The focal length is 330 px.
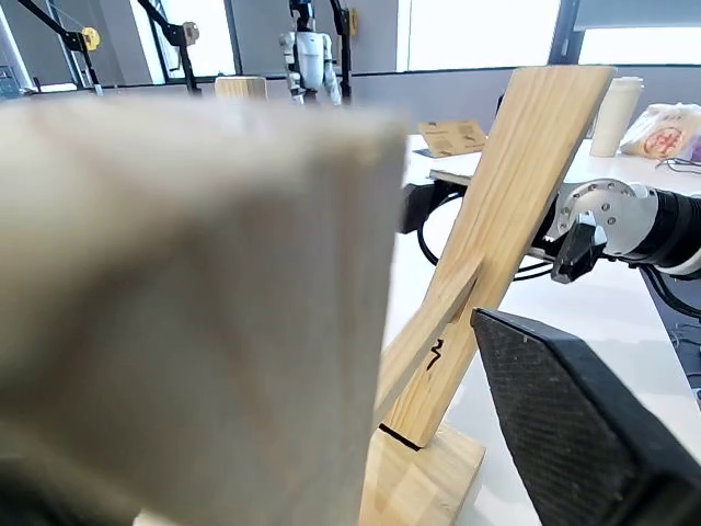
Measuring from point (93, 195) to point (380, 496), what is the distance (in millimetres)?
228

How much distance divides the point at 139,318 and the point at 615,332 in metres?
0.427

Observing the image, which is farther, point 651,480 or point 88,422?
point 88,422

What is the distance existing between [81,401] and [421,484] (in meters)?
0.212

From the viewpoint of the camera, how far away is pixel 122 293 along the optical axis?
78mm

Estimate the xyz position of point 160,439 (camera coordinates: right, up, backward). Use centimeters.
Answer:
(-4.6, -3.7, -8.2)

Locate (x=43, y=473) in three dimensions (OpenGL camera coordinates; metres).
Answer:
(-0.076, -0.047, -0.081)

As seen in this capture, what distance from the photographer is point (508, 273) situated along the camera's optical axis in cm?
18.1

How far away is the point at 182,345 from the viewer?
80 millimetres

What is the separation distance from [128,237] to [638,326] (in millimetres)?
458

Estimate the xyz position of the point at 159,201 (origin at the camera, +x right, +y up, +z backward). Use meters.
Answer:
(-0.046, 0.021, -0.081)

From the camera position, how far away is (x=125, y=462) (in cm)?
8.2

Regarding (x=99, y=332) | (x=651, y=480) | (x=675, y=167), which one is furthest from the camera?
(x=675, y=167)

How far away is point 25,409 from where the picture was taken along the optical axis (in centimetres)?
7.8

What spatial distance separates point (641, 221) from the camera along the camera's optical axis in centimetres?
25.7

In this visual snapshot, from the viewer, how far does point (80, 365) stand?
77 mm

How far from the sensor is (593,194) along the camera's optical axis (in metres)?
0.254

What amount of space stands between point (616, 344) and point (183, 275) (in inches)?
15.95

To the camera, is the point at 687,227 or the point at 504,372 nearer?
the point at 504,372

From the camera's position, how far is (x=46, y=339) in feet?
0.256

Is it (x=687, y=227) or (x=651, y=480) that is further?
(x=687, y=227)

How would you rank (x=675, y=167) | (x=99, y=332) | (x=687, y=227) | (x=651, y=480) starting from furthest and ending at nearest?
1. (x=675, y=167)
2. (x=687, y=227)
3. (x=99, y=332)
4. (x=651, y=480)

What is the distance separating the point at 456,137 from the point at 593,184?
0.900 meters
